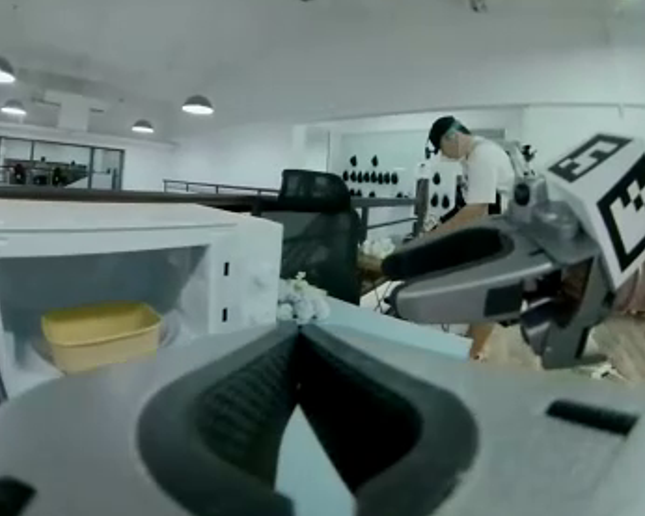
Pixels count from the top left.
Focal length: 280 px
point (196,239) distance from viewpoint = 0.4 meters
depth order point (319,192) vs point (498,17) - farther = Point (498,17)
camera range to point (192,259) = 0.4 meters
front-most of point (163,53), point (461,60) = Point (461,60)
point (69,27) depth (from camera) = 2.3 meters
spatial distance point (163,53) to point (498,17) = 5.1 meters
